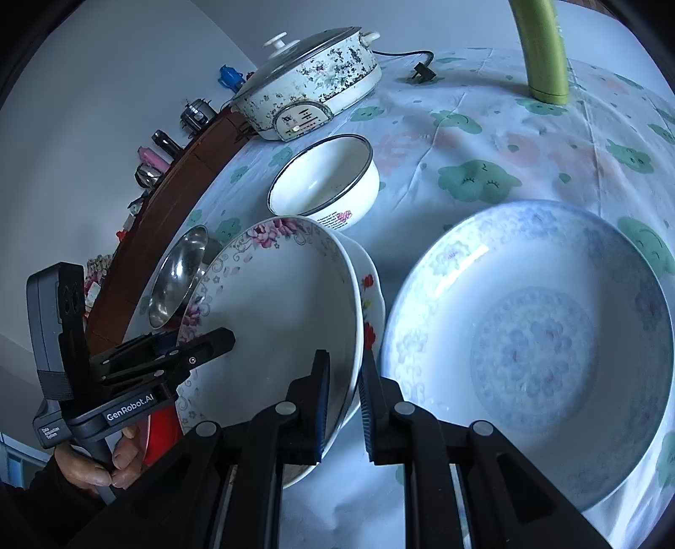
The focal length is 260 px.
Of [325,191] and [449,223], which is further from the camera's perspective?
[325,191]

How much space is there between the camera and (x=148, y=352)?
173 mm

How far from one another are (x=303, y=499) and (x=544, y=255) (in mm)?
224

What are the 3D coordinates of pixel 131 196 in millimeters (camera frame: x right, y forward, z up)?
(-1722, 1507, 776)

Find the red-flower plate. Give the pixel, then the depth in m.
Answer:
(371, 291), 0.143 m

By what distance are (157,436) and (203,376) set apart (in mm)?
107

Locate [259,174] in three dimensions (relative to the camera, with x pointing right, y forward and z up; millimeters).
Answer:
(-132, 378, 189)

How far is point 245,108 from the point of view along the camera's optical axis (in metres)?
0.332

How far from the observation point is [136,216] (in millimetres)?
1476

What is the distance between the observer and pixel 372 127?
286 millimetres

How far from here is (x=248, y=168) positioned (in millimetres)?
421

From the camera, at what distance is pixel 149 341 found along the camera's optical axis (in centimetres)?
17.5

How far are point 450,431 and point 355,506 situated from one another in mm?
104

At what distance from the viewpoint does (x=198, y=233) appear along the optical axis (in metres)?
0.258

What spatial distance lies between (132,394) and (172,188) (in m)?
1.972

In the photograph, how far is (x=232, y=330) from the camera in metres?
0.189

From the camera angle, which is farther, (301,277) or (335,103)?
(335,103)

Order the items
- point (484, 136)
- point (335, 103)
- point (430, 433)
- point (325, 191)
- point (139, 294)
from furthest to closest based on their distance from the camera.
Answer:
1. point (139, 294)
2. point (335, 103)
3. point (325, 191)
4. point (484, 136)
5. point (430, 433)
